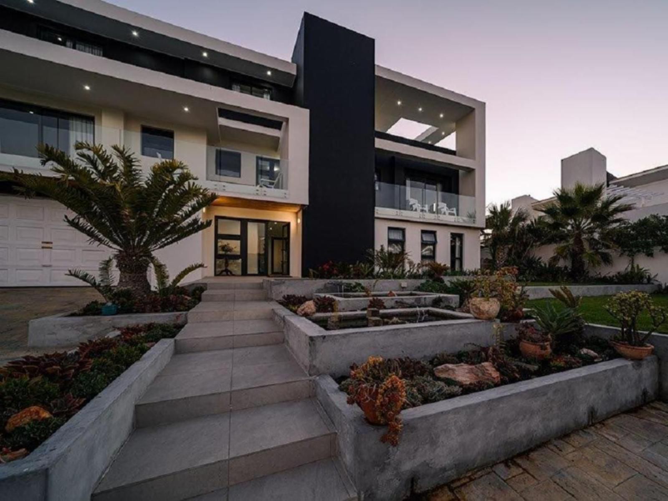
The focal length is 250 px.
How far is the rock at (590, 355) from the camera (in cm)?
381.6
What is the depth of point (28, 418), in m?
1.80
